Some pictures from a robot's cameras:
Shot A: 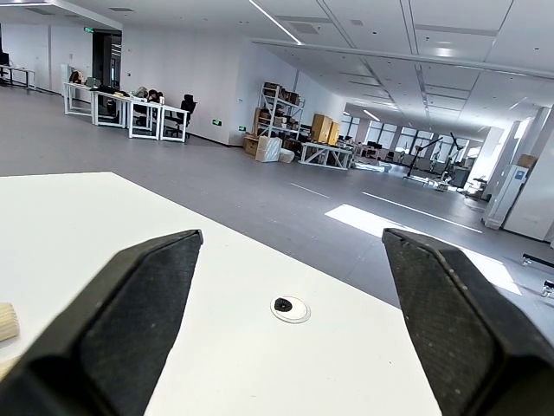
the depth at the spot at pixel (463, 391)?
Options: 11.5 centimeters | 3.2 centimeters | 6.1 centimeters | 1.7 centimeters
6.1 centimeters
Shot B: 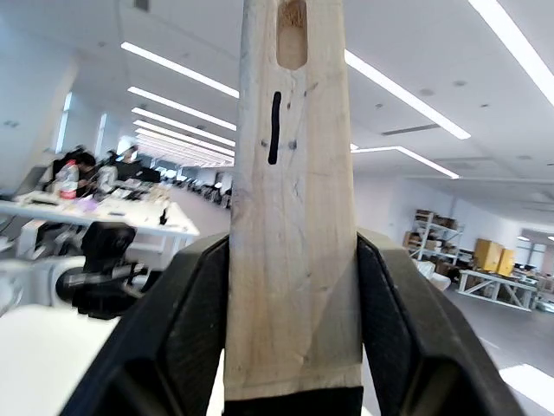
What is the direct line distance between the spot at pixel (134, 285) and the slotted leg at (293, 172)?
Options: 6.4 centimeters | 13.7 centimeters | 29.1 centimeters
29.1 centimeters
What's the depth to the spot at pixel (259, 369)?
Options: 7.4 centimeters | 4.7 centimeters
7.4 centimeters
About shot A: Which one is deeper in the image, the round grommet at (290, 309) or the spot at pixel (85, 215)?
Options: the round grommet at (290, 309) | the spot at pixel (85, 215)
the spot at pixel (85, 215)
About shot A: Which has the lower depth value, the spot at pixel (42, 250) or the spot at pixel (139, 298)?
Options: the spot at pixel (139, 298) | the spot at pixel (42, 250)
the spot at pixel (139, 298)
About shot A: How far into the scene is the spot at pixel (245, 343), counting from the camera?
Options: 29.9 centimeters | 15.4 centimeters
29.9 centimeters
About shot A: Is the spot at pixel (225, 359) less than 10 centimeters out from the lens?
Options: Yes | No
No
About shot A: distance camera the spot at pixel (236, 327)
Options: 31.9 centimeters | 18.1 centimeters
31.9 centimeters
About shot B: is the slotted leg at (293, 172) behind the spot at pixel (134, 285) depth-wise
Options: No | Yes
No
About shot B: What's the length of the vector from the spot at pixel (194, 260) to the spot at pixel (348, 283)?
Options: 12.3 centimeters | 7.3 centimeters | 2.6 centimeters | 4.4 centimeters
4.4 centimeters
